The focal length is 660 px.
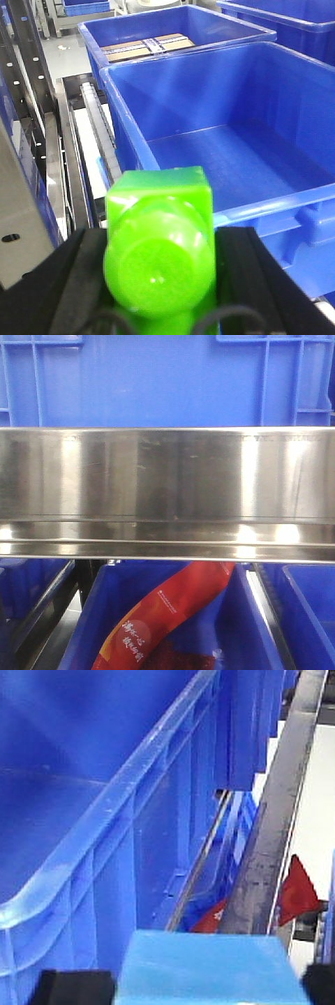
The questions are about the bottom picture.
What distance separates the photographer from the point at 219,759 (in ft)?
2.114

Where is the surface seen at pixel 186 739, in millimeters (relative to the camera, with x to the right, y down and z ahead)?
(13, -69, 472)

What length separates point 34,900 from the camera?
0.263 meters

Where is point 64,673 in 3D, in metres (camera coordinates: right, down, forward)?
(-0.096, -0.155, 0.638)

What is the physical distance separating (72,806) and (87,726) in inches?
3.33

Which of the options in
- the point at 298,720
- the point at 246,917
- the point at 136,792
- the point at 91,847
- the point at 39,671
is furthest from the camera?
the point at 298,720

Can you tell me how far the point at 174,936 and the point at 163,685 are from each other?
1.711ft

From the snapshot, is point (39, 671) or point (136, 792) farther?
point (39, 671)

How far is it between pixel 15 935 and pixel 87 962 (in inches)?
3.26

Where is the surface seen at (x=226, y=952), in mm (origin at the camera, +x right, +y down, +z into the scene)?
(10, 19, 111)

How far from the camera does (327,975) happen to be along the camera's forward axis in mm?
112

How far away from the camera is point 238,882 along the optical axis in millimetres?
524

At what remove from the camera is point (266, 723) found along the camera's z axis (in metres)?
0.647

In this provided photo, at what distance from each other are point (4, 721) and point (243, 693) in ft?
0.803

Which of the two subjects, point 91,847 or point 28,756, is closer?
point 91,847

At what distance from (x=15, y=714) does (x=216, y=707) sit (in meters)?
0.229

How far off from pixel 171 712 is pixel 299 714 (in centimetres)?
40.2

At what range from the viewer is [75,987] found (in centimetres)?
10.8

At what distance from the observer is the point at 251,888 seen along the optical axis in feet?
1.674

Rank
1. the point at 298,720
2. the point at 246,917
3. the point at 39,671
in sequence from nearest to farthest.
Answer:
the point at 246,917
the point at 39,671
the point at 298,720

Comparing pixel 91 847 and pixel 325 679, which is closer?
pixel 91 847

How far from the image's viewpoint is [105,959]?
370 mm

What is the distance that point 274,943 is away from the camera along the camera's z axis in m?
0.115
